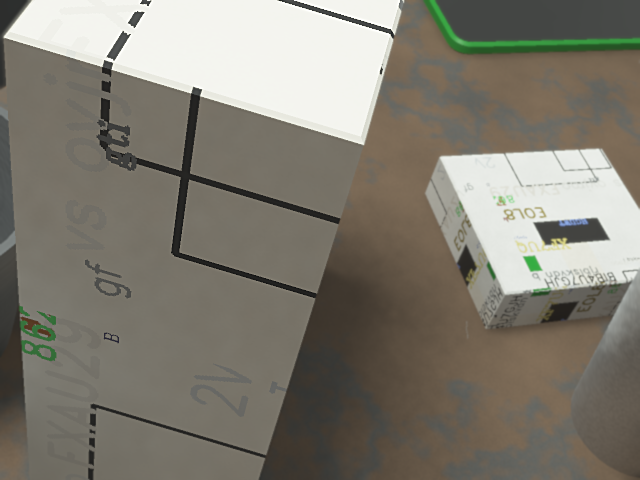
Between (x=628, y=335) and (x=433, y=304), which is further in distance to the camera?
(x=433, y=304)

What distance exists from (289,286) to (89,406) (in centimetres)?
7.3

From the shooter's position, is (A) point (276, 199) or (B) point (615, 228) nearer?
(A) point (276, 199)

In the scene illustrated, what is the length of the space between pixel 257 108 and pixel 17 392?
0.746ft

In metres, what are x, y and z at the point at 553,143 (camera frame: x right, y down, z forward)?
(0.121, -0.050, 0.494)

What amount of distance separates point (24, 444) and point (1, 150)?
101 mm

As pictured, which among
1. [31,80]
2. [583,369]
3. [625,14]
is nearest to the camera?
[31,80]

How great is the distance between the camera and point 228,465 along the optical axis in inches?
9.03

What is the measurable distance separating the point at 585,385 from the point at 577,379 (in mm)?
26

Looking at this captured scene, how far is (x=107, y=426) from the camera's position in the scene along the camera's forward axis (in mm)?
228

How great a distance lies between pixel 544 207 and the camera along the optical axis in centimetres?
42.2

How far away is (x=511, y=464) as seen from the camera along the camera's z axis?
0.36 m

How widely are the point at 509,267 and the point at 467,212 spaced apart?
0.03 meters

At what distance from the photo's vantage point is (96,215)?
0.573 feet

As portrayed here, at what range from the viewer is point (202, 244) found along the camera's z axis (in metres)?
0.17

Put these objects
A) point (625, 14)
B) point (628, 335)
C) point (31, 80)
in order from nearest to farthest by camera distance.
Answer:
point (31, 80)
point (628, 335)
point (625, 14)

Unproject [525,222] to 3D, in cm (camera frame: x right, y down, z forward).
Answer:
(8.9, -0.8, 41.3)

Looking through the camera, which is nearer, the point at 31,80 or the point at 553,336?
the point at 31,80

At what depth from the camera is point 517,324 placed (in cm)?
40.5

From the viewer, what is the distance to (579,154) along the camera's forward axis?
451 mm

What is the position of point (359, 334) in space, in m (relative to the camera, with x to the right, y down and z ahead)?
(0.016, 0.038, 0.387)

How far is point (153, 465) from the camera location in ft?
0.78

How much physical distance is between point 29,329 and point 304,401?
17.1 cm
